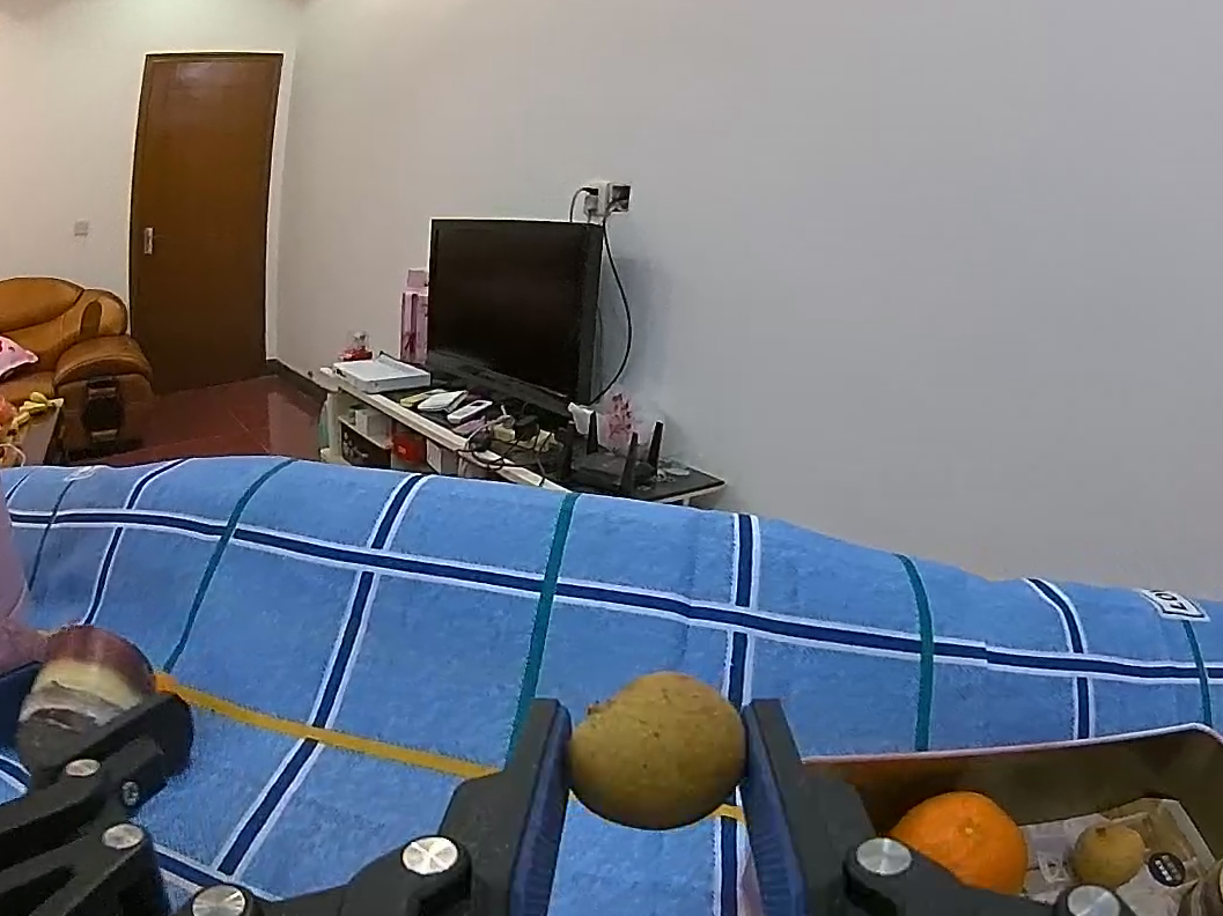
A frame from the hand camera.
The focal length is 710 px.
> Not the length, the width: how wide is the yellow-brown round fruit at pixel 655,755? (Unit: millimeters)
27
> Tell which is farther away: the blue checked cloth at pixel 373,605 or the yellow-brown round fruit at pixel 655,755.
blue checked cloth
